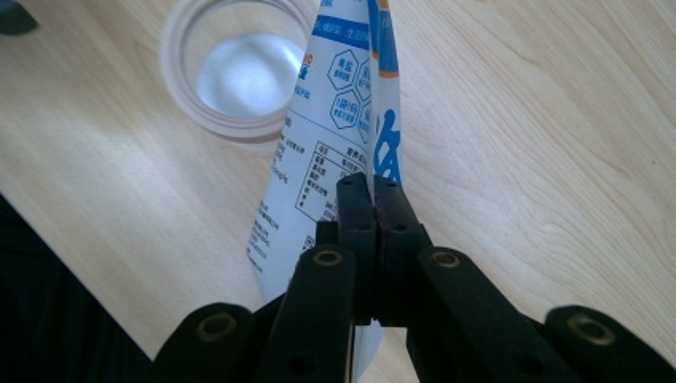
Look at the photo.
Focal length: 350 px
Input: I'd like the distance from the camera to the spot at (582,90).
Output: 26.8 cm
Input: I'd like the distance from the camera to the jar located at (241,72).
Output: 21.2 cm
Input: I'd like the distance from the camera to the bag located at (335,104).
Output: 12.5 cm
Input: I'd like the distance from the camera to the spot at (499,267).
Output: 26.4 cm
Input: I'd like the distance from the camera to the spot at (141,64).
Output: 24.8 cm
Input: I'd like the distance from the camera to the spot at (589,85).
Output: 26.9 cm
